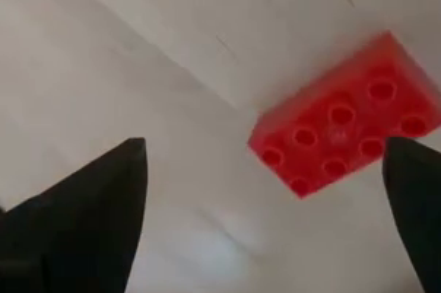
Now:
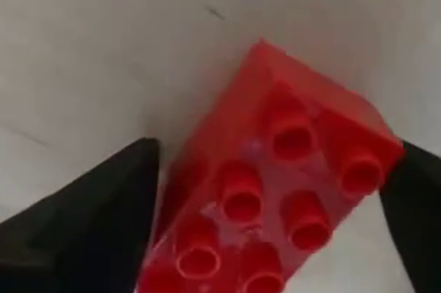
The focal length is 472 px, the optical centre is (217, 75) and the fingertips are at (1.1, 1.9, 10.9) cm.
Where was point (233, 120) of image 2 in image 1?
[353, 73]
